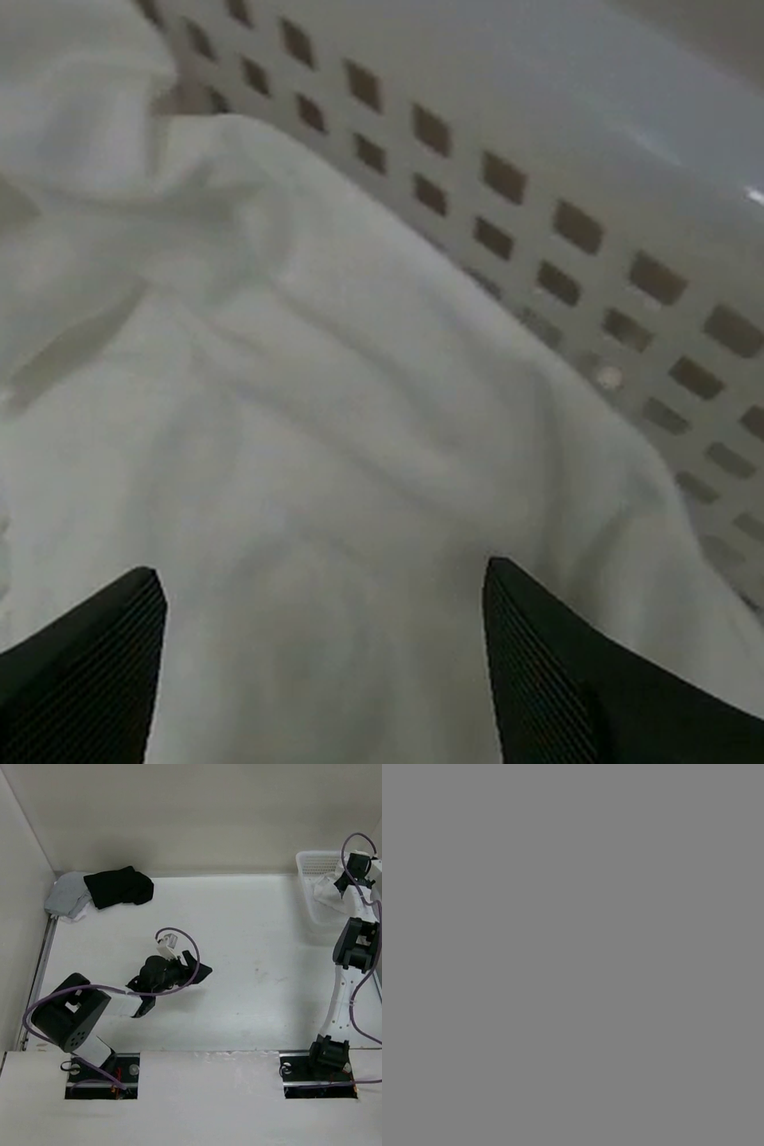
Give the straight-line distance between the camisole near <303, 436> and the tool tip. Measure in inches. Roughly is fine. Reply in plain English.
Straight-line range from the fingertips to the camisole near <303, 436>: 2 in.

